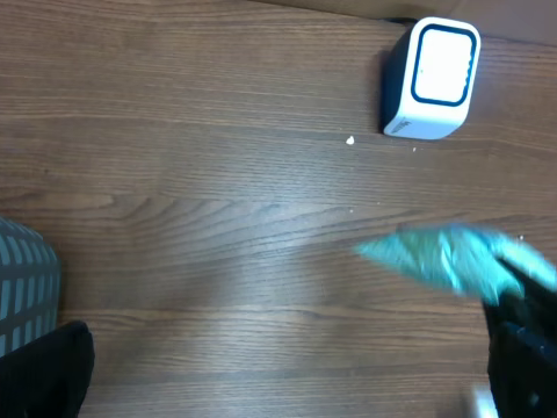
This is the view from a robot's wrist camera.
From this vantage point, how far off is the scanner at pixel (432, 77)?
42.8cm
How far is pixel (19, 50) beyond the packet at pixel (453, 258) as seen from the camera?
16.4cm
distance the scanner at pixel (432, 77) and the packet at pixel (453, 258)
25.9cm
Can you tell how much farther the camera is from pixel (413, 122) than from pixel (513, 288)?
21.0cm
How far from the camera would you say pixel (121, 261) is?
41.6cm
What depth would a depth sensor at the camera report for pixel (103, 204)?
41.9cm
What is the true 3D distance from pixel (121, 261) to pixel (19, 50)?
26.0cm
